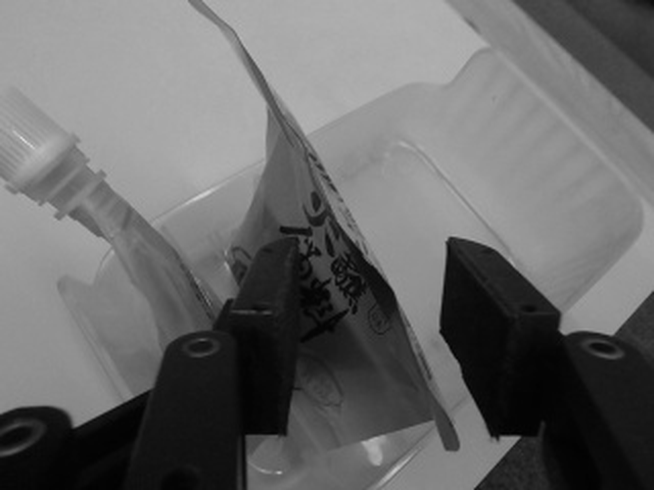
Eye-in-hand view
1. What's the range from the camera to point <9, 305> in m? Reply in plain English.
Its depth is about 0.232 metres.
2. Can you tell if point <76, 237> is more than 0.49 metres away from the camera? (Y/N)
N
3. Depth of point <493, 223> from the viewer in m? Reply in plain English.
Close to 0.293 metres.
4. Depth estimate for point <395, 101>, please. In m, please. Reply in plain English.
It's 0.267 metres away.
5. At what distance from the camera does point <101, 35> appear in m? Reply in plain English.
It's 0.307 metres away.
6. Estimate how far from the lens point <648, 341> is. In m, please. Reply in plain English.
0.975 metres or so.
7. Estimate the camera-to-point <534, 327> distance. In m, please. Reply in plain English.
Point <534, 327> sits about 0.070 metres away.
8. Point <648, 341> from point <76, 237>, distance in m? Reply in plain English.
Looks like 1.148 metres.
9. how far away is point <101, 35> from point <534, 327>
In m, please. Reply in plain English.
Around 0.342 metres.
